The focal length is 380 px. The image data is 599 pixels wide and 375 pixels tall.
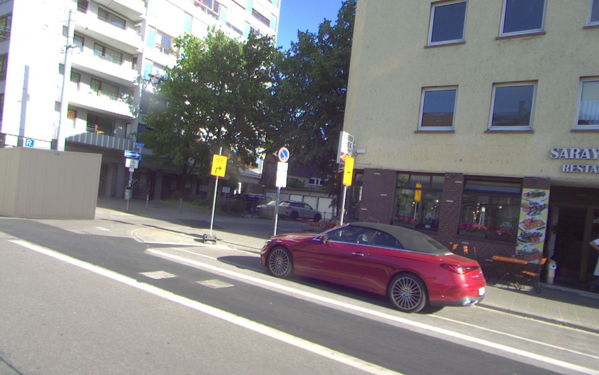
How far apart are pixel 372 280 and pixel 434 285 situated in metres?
1.13

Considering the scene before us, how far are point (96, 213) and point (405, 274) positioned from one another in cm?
1702

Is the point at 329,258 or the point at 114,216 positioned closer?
the point at 329,258

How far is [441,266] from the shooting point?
247 inches

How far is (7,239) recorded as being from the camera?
879cm

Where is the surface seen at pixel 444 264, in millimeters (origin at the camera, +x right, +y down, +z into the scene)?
(2464, 1263, 6292)

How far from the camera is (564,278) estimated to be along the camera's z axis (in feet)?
39.0

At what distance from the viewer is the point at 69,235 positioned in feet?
34.0

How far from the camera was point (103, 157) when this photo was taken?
1304 inches

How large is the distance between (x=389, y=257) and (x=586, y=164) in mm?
6957

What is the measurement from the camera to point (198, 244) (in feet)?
38.4

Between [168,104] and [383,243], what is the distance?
99.9ft

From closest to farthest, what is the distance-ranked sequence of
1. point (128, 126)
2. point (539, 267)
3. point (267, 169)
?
1. point (539, 267)
2. point (128, 126)
3. point (267, 169)

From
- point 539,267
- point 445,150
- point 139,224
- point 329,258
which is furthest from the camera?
point 139,224

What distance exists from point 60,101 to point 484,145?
3007 centimetres

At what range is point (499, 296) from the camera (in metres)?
8.73

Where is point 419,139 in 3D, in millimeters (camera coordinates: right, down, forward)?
(3948, -1498, 12451)

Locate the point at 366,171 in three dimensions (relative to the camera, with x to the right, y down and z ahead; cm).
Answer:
(239, -55, 1341)

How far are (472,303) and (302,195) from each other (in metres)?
39.7

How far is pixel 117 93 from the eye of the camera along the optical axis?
1345 inches

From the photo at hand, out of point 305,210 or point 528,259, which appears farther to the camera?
point 305,210

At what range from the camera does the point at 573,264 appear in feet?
43.2

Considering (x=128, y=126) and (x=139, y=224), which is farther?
(x=128, y=126)
